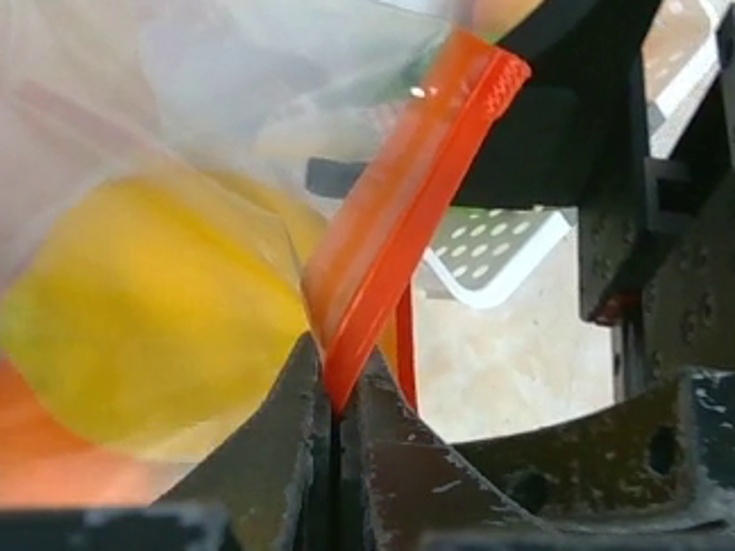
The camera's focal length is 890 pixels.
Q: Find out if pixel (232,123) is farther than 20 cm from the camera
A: Yes
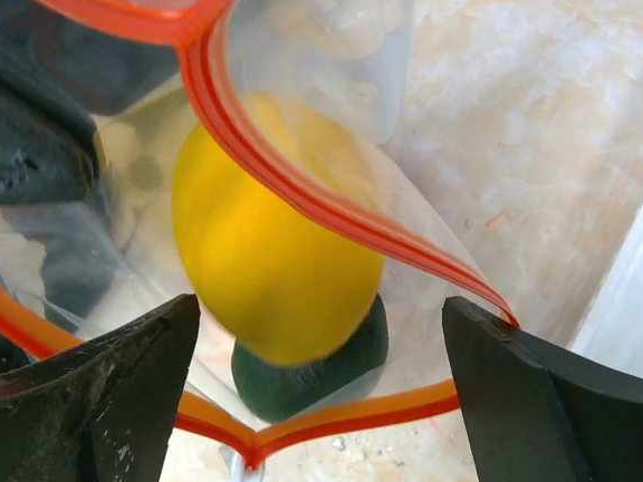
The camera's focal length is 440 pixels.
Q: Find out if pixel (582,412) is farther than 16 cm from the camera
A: No
